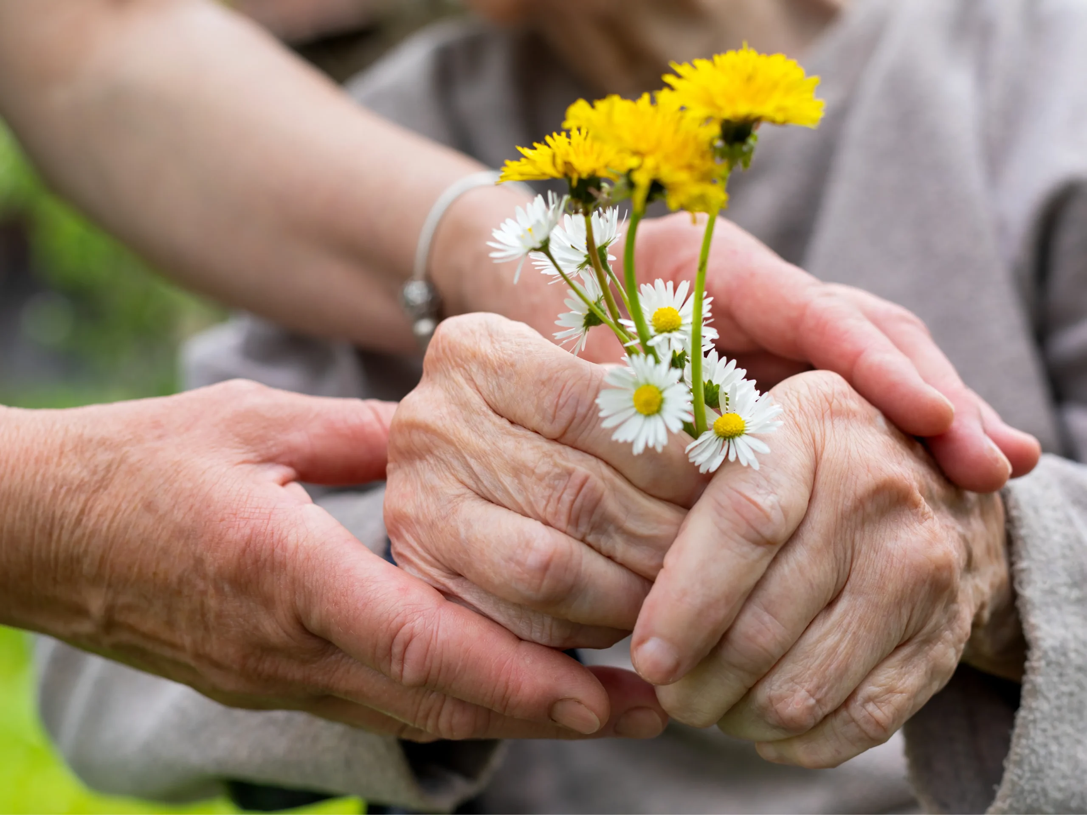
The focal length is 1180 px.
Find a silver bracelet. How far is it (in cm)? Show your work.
Position in the image: (420, 282)
Edges: (411, 328), (465, 176)
Span in pixels = √((465 − 411)² + (328 − 176)²) = 161 px
Physical span ≈ 5.2 cm
Depth = focal length × physical span / span in pixels = 1180 × 5.2 / 161 = 38.1 cm
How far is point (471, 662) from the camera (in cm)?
25.3
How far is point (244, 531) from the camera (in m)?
0.269
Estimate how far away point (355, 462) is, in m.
0.299
